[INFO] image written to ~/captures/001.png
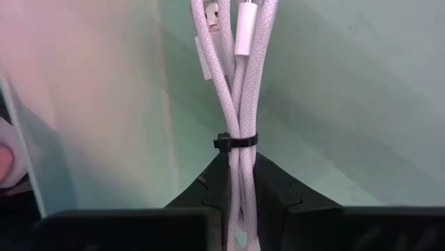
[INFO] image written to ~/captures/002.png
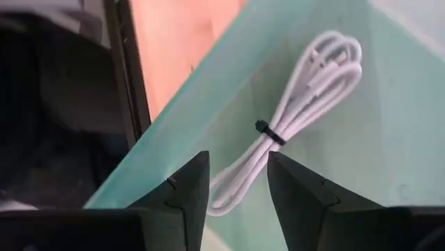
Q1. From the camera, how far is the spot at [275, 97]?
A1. Estimated at 13.8 cm.

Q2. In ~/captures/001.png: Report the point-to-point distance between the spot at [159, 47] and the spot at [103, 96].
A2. Straight line: 4.6 cm.

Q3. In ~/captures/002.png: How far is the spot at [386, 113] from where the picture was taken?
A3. 12.7 cm from the camera.

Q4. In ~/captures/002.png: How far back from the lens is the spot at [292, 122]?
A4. Looks like 12.4 cm.

